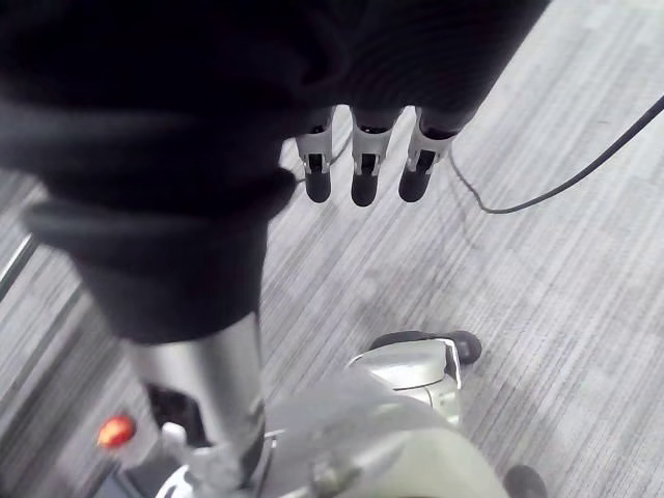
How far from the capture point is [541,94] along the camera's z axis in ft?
1.996

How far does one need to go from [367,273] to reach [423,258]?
0.107 meters

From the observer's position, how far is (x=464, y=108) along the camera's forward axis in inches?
3.72

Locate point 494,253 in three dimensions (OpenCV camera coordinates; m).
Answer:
(0.299, -0.012, 0.548)

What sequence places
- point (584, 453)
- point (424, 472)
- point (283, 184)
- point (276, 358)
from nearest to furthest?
point (283, 184), point (424, 472), point (584, 453), point (276, 358)

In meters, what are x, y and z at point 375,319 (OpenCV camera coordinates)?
(0.096, 0.108, 0.580)

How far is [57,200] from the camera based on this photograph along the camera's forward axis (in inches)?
2.81

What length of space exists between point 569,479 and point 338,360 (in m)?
0.371

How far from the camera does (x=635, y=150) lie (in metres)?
0.532

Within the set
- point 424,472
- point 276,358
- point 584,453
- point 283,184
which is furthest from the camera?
point 276,358

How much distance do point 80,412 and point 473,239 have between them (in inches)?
33.44

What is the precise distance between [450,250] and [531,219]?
0.472 feet

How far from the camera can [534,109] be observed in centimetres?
60.5

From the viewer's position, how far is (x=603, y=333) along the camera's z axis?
47.6 centimetres

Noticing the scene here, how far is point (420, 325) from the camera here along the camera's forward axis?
555 mm

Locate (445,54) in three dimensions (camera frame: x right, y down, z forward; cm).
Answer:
(2.2, -3.7, 5.7)

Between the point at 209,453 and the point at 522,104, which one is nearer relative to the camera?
the point at 209,453

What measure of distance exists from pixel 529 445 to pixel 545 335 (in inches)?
6.50

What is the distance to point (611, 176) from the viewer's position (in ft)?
1.747

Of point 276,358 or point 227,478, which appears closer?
point 227,478

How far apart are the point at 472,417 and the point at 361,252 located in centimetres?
33.3

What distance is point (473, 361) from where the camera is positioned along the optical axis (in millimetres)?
496

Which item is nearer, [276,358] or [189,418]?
[189,418]
